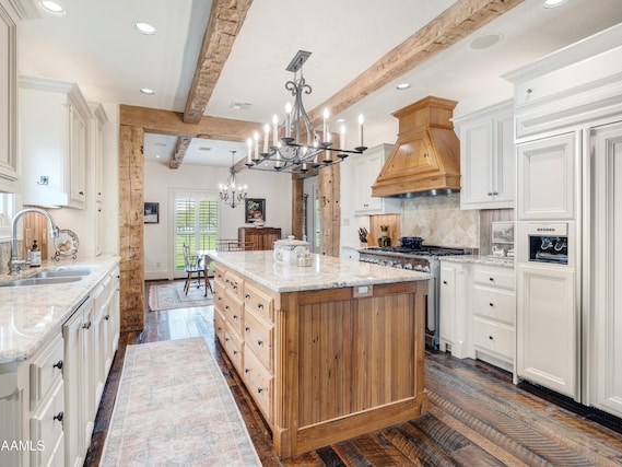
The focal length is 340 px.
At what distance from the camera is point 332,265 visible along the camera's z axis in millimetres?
2685

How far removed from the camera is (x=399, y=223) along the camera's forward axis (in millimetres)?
4981

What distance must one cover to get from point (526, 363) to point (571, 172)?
146 cm

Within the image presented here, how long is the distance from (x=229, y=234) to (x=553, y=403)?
7.08m

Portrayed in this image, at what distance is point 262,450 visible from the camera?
6.16 ft

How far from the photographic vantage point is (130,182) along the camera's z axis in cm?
395

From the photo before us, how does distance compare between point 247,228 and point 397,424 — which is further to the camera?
point 247,228

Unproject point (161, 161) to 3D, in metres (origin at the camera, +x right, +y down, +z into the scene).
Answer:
(-3.39, -1.63, 7.44)

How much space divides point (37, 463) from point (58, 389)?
0.30 metres

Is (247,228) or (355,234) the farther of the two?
(247,228)

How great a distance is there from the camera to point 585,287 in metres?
2.31

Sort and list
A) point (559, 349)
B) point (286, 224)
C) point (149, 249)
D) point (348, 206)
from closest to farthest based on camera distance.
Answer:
1. point (559, 349)
2. point (348, 206)
3. point (149, 249)
4. point (286, 224)

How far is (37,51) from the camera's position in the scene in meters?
2.78

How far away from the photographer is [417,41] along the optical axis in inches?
101

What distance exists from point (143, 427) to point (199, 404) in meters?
0.39

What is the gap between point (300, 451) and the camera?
73.4 inches

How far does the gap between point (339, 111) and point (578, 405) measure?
334 centimetres

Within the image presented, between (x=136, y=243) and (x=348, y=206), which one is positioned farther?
(x=348, y=206)

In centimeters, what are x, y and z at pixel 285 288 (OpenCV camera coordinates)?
(-14, 29, 178)

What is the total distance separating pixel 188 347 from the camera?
11.2 ft

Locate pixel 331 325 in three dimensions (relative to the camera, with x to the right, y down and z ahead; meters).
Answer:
(0.12, 0.54, 1.97)

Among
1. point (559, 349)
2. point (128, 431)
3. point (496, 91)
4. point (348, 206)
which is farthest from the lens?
point (348, 206)

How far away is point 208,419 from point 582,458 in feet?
7.05
